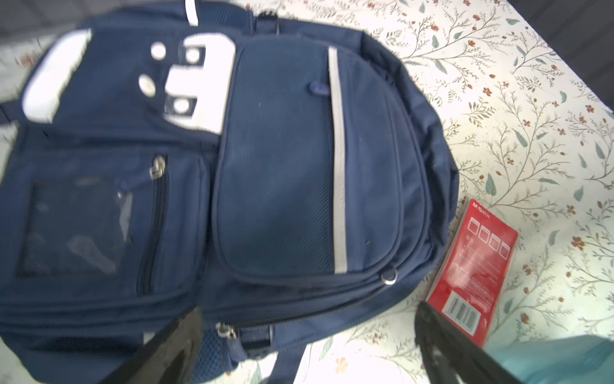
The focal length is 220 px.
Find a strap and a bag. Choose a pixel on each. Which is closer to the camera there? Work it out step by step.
Strap: pixel (288, 357), depth ≈ 22.3 cm
Bag: pixel (233, 173), depth ≈ 18.6 cm
Depths: 18.6 < 22.3
Closer to the camera: bag
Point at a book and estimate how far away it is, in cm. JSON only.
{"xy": [468, 283], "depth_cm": 25.8}
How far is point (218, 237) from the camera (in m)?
0.17
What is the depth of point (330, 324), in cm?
18.7
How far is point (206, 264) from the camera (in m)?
0.17
